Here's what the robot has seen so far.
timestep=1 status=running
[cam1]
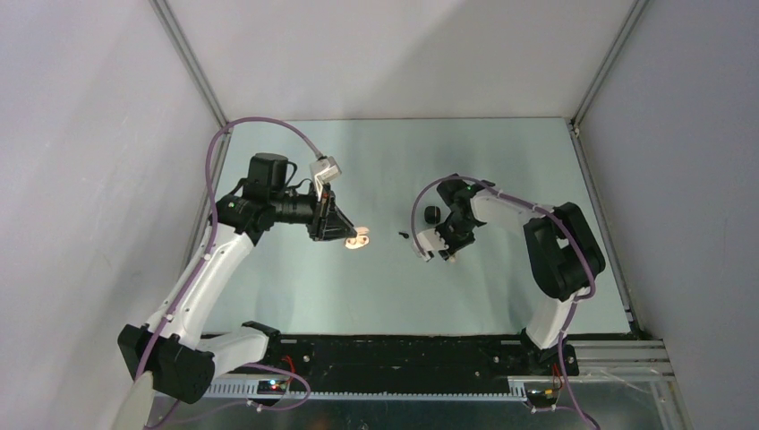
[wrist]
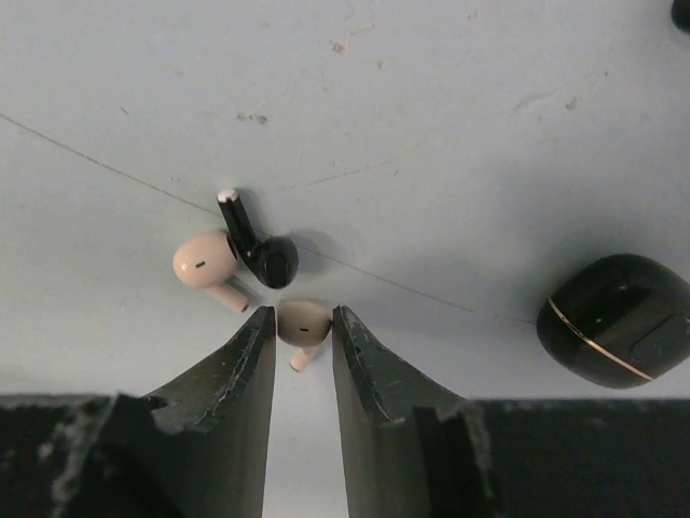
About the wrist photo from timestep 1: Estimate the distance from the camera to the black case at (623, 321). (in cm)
15.2
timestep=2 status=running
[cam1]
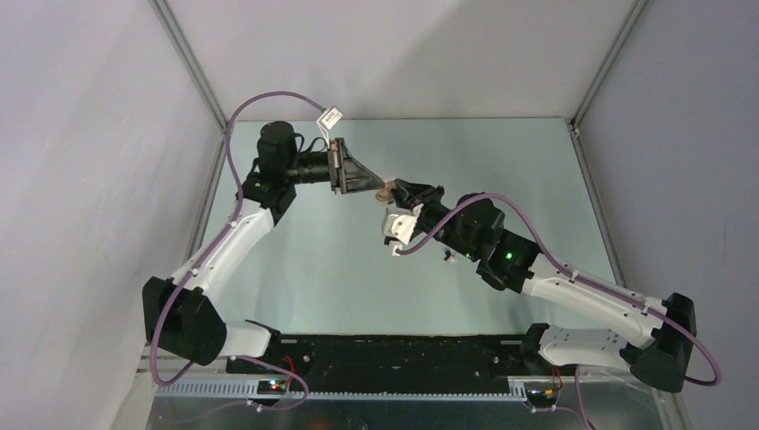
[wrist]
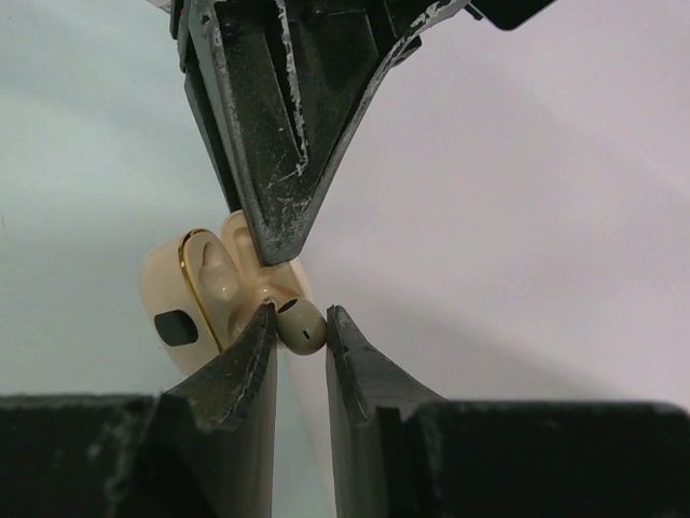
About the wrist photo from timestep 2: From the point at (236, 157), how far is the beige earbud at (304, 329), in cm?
5.8
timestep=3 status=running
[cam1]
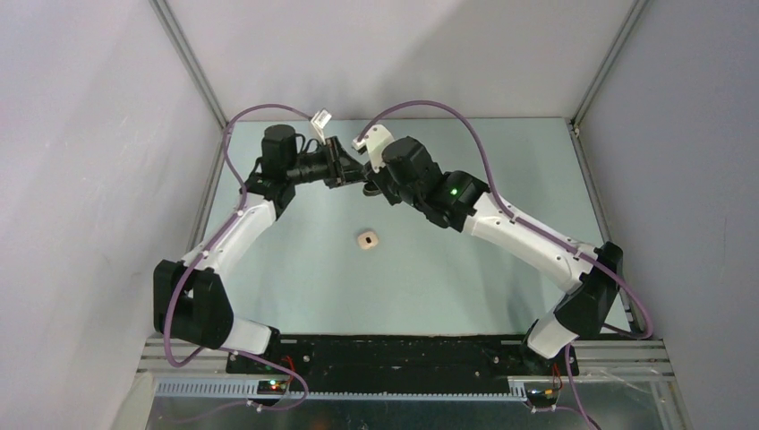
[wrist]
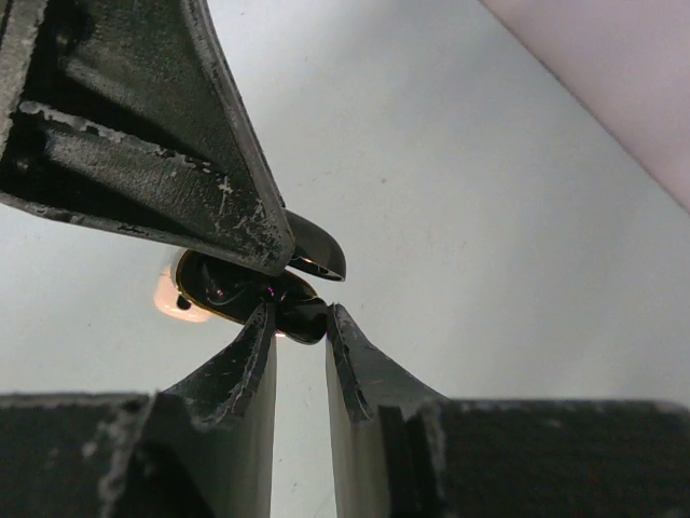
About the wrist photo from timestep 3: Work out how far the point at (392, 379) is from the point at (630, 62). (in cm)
53.9
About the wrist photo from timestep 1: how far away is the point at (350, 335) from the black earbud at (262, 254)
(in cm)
3.4
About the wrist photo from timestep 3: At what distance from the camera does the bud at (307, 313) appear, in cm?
13.1
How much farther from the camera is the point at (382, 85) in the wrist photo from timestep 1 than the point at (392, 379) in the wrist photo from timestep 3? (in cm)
2.9
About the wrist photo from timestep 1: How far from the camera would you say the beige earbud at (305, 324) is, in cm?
14.9
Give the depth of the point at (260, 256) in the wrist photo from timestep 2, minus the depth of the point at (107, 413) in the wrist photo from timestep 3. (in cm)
11.5
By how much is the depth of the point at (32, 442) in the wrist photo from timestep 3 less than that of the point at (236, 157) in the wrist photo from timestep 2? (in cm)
11.1
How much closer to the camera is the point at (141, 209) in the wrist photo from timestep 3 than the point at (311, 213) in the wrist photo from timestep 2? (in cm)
3.3
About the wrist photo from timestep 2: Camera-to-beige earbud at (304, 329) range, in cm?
14.3
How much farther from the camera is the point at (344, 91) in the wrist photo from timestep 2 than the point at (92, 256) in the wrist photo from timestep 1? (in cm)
2.3
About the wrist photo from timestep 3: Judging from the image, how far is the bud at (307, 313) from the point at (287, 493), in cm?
7.1
